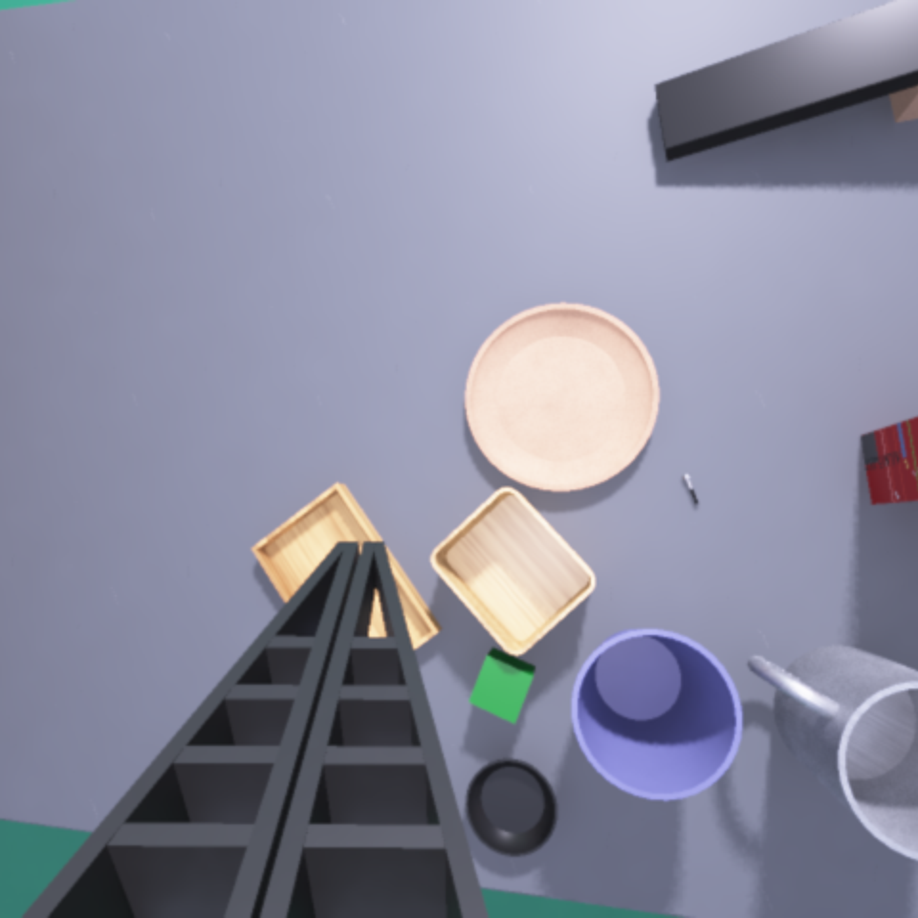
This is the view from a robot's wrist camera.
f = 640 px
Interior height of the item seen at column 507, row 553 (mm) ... 42
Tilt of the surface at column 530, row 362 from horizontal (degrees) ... 0
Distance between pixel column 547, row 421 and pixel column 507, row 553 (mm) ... 99
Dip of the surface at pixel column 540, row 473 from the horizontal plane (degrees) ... 28
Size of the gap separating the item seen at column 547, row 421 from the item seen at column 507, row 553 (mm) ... 8
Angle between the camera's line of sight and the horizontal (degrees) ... 78
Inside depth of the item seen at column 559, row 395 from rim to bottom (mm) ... 10
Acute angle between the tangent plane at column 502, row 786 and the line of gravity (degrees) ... 90
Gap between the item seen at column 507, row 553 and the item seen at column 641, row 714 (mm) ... 27
